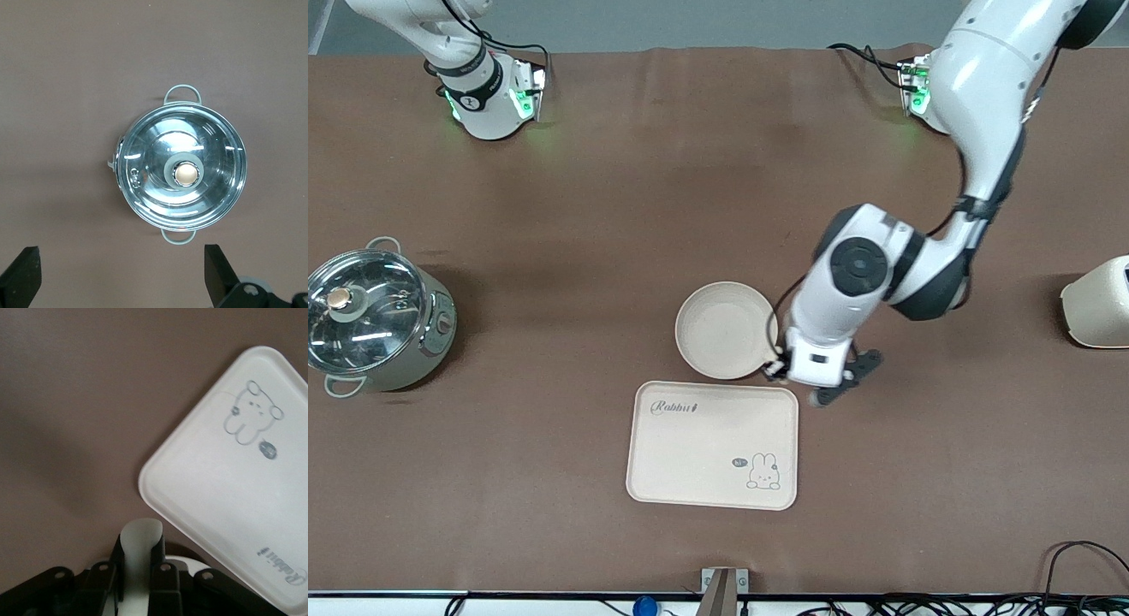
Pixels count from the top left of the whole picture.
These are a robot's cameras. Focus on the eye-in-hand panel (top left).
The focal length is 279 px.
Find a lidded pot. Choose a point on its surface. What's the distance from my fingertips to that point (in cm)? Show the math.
Where the fingertips would meet: pixel (122, 250), depth ≈ 16.4 cm
Lidded pot: pixel (180, 164), depth ≈ 47.9 cm
Forward = object depth - fingertip depth = 47.9 - 16.4 = 31.5 cm
Right of the fingertips ≈ 7.9 cm
Down from the fingertips ≈ -3.3 cm
Distance = sqrt(forward^2 + right^2 + down^2) = sqrt(31.5^2 + 7.9^2 + (-3.3)^2) = 32.6 cm
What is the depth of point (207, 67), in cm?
63.3
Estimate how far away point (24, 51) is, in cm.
63.0
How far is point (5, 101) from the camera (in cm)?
64.1
